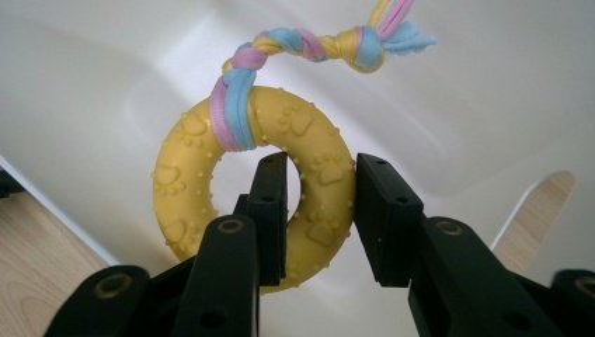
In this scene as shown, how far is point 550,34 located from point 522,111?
0.044m

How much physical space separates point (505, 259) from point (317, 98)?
0.627 feet

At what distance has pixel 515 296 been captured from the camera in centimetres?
5.1

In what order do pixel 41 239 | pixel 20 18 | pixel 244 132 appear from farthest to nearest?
pixel 41 239 → pixel 20 18 → pixel 244 132

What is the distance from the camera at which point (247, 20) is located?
0.824 ft

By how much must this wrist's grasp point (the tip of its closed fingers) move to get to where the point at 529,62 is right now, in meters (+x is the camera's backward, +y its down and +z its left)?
(-0.042, -0.061, -0.110)

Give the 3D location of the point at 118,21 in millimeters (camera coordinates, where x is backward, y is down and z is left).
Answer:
(-198, -96, 117)

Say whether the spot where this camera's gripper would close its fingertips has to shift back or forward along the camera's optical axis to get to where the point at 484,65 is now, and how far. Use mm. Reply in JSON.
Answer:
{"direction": "forward", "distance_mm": 62}

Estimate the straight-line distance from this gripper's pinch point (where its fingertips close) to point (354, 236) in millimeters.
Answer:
128

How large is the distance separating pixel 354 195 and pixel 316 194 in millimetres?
13

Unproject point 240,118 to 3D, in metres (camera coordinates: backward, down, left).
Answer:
(-0.092, -0.015, 0.017)

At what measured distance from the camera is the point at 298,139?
3.67 inches

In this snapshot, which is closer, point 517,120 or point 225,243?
point 225,243

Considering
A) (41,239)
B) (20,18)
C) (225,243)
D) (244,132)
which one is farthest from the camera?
(41,239)

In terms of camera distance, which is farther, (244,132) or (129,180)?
(129,180)

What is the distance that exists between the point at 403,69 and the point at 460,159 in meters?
0.080

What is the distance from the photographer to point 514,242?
9.27 inches

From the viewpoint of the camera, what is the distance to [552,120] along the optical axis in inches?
6.17

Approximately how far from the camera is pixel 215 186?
0.752 ft

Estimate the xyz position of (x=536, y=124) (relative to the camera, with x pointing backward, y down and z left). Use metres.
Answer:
(-0.166, -0.024, -0.131)

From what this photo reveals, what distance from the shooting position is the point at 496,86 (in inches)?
6.99

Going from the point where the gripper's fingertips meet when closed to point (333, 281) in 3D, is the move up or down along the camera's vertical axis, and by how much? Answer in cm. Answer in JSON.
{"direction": "down", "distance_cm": 7.6}

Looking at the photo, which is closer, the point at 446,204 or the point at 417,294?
the point at 417,294

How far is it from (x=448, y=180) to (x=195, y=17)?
0.238 metres

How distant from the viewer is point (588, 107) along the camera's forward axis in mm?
140

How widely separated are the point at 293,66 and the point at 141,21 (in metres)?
0.114

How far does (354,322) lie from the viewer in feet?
0.712
